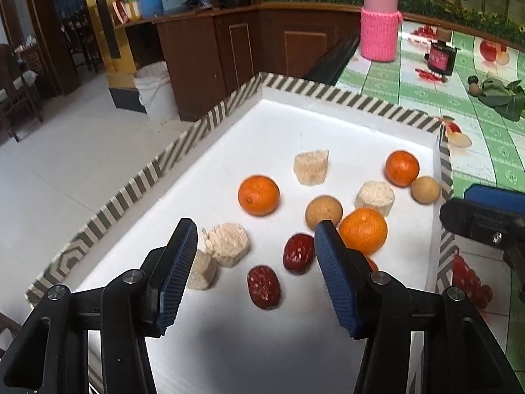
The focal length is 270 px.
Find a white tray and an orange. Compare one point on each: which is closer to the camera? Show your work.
White tray: pixel (239, 372), depth ≈ 11.9 cm
Orange: pixel (259, 194), depth ≈ 19.2 cm
Depths: 11.9 < 19.2
Closer: white tray
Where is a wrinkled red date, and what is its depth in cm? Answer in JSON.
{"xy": [264, 285], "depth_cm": 14.6}
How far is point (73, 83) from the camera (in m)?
2.86
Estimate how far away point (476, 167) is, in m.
0.23
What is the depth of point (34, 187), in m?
1.44
